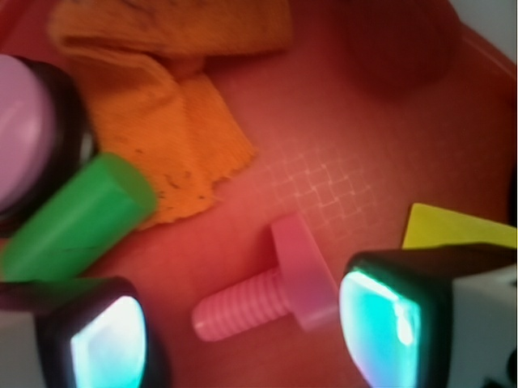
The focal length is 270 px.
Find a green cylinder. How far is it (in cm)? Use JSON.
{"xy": [107, 200], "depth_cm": 9.0}
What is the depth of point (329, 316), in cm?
7.5
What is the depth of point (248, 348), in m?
0.12
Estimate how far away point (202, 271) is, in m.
0.12
